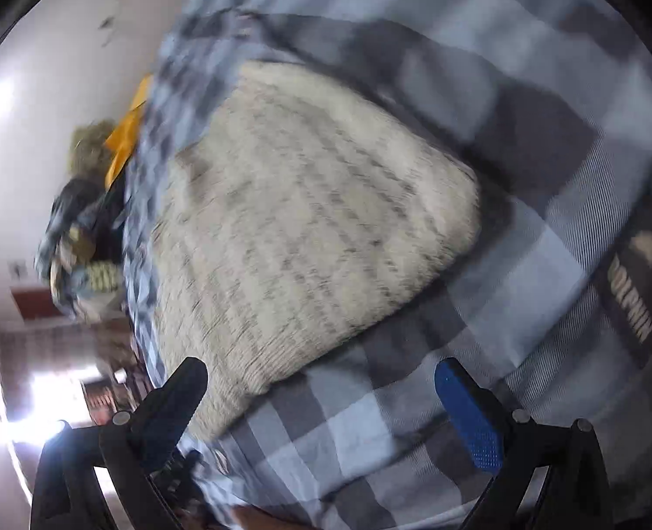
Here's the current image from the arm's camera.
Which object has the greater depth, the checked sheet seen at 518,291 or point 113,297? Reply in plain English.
That's point 113,297.
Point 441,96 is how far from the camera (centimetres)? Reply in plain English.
13.9 cm or so.
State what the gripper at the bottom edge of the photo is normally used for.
It is used for grasping and picking up objects.
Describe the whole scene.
A cream, textured piece of fabric lies on a rumpled grey and blue checked sheet. Two dark gripper jaws reach in from the bottom edge, one showing a blue pad. At the left, a pile of assorted items and a bright light can be seen in a tilted view of the room.
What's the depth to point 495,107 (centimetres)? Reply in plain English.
The camera is 11.9 cm from point 495,107.
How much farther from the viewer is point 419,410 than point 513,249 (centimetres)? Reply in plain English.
Around 3.2 cm, I think.
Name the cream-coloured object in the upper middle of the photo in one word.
Cloth
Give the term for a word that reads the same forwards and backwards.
A palindrome
